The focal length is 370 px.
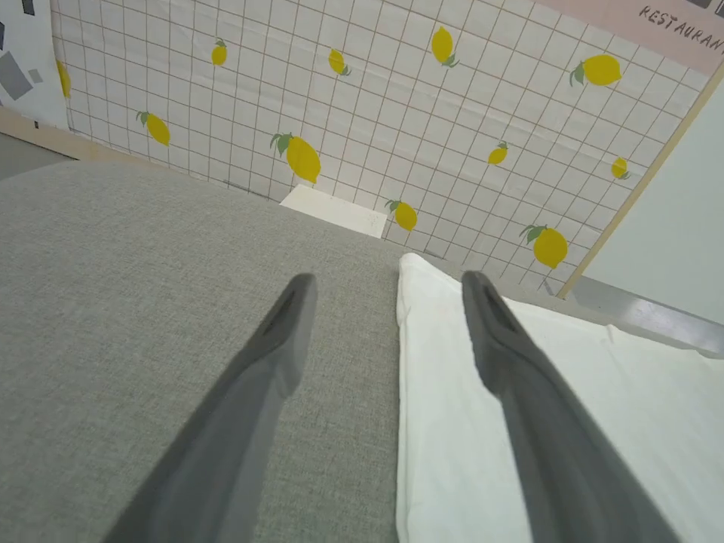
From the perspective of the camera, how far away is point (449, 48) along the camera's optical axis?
0.64 metres

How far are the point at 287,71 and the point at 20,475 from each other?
736mm

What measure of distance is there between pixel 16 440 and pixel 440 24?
28.89 inches

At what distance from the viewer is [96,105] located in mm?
815

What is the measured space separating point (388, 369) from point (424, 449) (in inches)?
1.91

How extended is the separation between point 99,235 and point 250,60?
60.6 centimetres

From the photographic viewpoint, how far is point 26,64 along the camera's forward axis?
2.567ft

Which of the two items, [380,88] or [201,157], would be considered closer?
[380,88]

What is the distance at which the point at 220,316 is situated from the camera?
213 millimetres

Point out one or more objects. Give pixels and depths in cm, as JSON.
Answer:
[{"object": "lemon wall", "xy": [360, 105], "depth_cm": 71.7}, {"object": "pink sign", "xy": [678, 30], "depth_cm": 55.5}]

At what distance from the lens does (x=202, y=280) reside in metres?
0.23

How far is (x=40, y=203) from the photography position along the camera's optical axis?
0.846 feet

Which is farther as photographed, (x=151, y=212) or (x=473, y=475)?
(x=151, y=212)

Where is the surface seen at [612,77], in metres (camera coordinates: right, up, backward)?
(0.434, 0.338, -0.610)

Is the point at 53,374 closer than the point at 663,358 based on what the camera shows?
Yes

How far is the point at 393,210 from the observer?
83.0 cm

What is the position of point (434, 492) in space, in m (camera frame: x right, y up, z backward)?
(0.032, -0.097, -0.164)

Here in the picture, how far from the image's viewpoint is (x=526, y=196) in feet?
2.48
